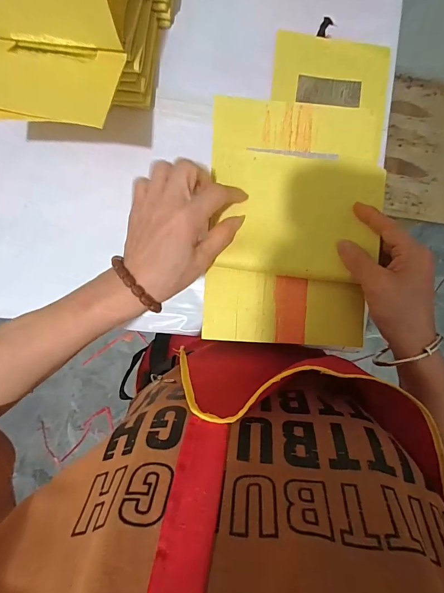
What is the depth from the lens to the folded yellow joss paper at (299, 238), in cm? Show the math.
Edges: (293, 102), (293, 343)
True size parallel to the image plane: about 22.4 cm
Apparent size = 343 - 102 = 241 px
Focal length: about 330 px
Distance = focal length * true size / apparent size = 330 * 22.4 / 241 = 30.7 cm
